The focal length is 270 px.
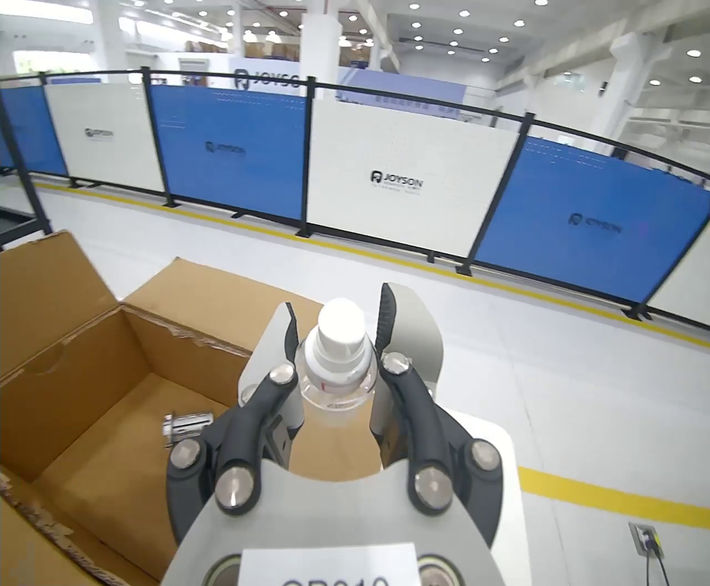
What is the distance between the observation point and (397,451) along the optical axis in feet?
0.26

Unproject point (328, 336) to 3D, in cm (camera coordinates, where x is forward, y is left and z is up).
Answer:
(9.4, 0.7, -1.7)

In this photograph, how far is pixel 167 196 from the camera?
2458 mm

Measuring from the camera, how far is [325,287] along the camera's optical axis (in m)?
1.80

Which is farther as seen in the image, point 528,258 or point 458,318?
point 528,258

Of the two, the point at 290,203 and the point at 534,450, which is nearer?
the point at 534,450

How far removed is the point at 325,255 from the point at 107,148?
7.351 feet

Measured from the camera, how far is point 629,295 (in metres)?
2.12

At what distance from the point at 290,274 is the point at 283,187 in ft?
2.86

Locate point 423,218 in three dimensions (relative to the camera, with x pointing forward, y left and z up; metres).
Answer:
(2.209, -0.620, 0.577)

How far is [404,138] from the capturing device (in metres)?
1.93

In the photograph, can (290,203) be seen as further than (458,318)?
Yes

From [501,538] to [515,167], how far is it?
7.161 ft

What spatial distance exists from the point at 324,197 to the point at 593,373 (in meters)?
2.19

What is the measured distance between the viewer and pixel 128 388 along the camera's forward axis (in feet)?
1.40

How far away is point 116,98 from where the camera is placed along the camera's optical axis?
6.631 ft

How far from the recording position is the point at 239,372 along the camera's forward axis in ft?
1.18
